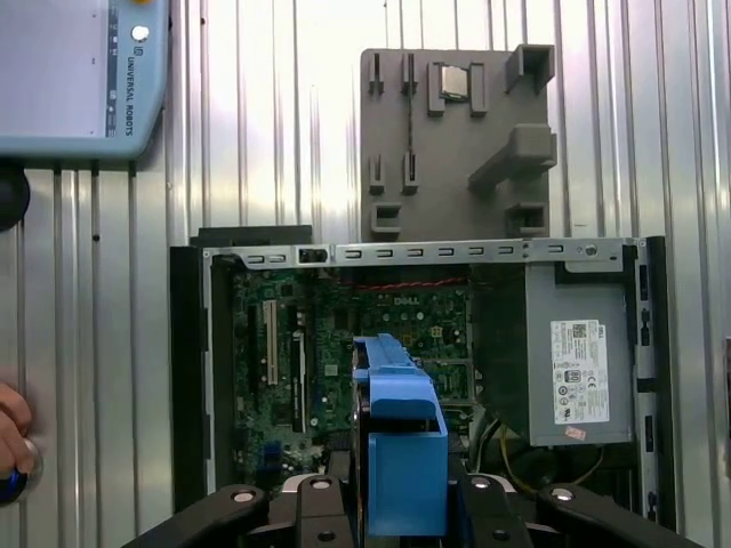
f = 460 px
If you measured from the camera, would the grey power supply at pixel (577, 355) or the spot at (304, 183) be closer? the grey power supply at pixel (577, 355)
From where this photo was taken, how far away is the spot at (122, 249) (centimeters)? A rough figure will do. 49 centimeters
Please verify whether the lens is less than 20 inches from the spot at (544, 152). yep
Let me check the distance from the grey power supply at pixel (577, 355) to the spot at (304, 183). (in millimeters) 322 millimeters
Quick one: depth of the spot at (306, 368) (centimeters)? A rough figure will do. 41 centimeters
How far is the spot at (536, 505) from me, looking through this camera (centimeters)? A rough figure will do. 11 centimeters
